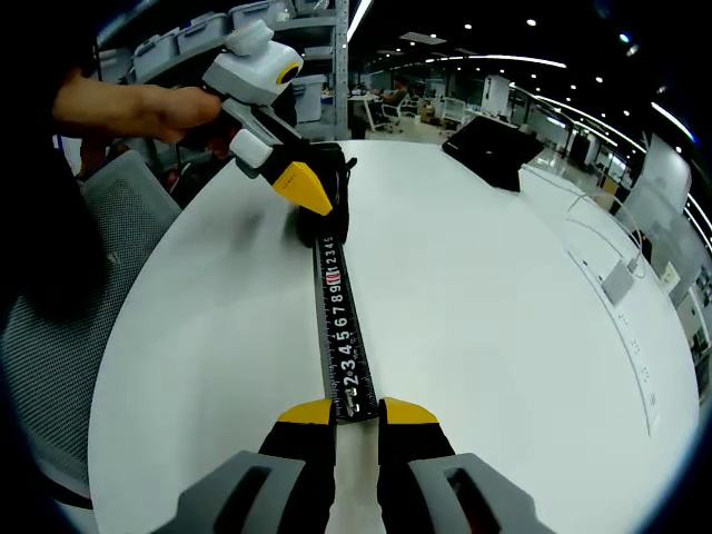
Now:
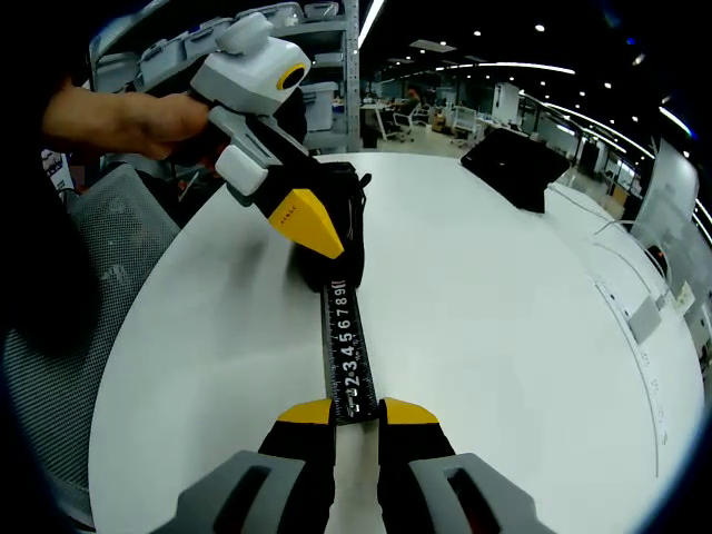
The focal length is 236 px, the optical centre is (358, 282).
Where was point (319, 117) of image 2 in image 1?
[309, 108]
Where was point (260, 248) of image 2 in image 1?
[258, 220]
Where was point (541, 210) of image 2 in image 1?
[516, 189]
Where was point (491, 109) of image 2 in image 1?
[480, 101]
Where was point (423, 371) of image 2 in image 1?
[400, 306]
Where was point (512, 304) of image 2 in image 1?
[482, 260]
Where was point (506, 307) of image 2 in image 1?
[476, 262]
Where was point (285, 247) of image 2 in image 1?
[280, 218]
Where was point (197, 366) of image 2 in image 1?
[203, 314]
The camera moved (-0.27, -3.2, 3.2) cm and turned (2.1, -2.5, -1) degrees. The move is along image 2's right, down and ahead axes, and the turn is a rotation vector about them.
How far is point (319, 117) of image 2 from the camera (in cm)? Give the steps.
Same point in image 1: (309, 108)
Lens distortion: too large to triangulate
Depth by eye ≈ 89.5 cm
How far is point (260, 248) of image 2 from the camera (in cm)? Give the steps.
Same point in image 1: (258, 220)
Lens distortion: too large to triangulate
Depth by eye ≈ 23.5 cm
